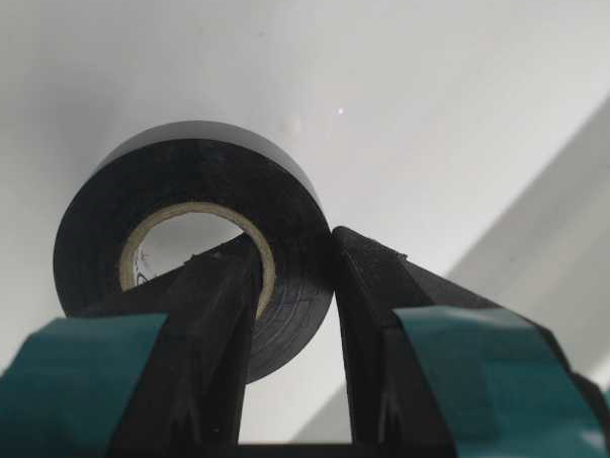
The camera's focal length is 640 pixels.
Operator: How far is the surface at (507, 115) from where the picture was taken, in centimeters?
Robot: Roughly 19.7 cm from the viewpoint.
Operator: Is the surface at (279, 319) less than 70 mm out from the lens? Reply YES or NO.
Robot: NO
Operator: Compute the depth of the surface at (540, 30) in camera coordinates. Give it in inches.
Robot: It's 7.5 in away.
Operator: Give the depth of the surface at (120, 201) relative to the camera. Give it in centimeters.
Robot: It's 12.6 cm away.
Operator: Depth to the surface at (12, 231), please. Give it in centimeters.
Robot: Its depth is about 19.0 cm.
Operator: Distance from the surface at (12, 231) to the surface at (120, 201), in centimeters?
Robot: My estimate is 8.2 cm.
